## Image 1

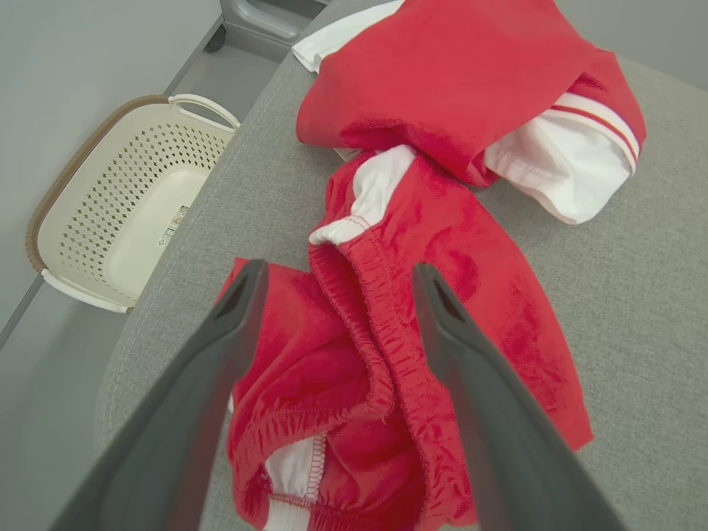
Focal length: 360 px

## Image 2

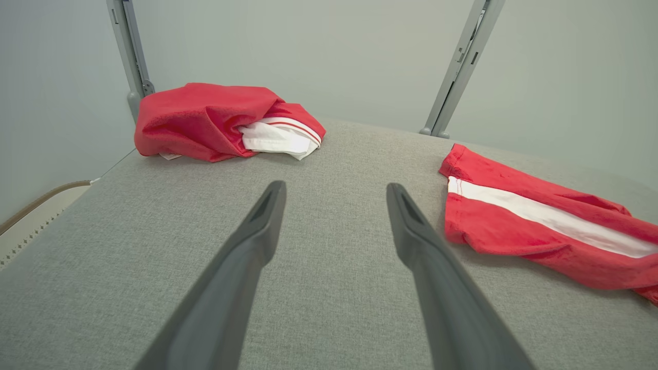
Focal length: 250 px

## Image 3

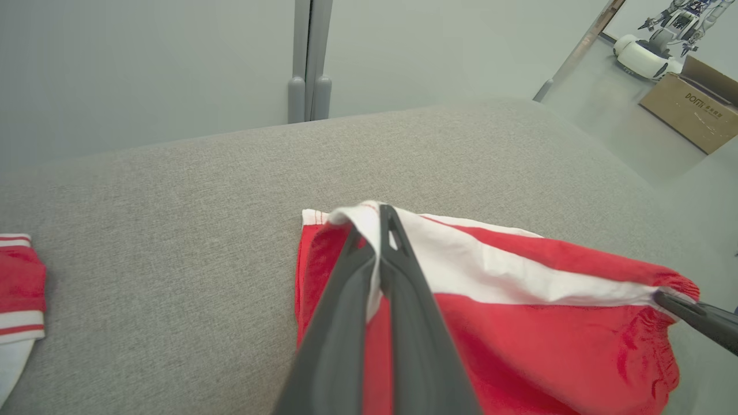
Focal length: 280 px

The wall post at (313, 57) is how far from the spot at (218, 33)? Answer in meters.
0.198
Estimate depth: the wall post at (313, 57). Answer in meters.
0.631
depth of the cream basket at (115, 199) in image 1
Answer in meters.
0.509
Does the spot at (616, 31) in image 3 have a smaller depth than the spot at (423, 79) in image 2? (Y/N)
N
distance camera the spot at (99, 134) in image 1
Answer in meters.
0.454
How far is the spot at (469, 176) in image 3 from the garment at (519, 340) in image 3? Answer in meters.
0.199
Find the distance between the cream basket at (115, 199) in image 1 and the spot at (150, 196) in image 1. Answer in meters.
0.056
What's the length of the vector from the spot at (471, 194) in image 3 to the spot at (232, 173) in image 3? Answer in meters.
0.261
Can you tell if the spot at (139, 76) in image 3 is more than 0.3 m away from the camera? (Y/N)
Y
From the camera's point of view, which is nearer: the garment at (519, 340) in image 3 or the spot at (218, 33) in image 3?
garment at (519, 340) in image 3
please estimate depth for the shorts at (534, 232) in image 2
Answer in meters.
0.283
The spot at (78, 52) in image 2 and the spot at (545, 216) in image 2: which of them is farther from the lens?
spot at (78, 52) in image 2
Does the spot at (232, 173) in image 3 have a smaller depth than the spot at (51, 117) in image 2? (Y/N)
Y
